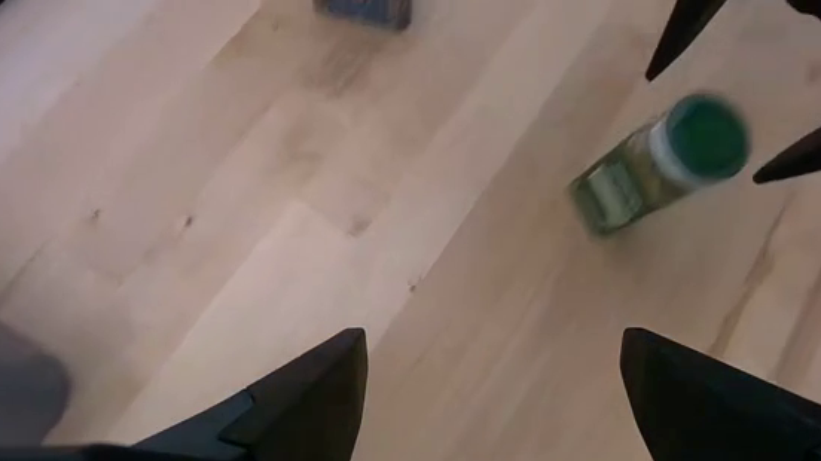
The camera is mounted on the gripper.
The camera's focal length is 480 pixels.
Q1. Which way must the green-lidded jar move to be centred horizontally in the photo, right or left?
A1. left

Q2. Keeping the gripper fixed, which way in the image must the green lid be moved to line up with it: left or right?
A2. left

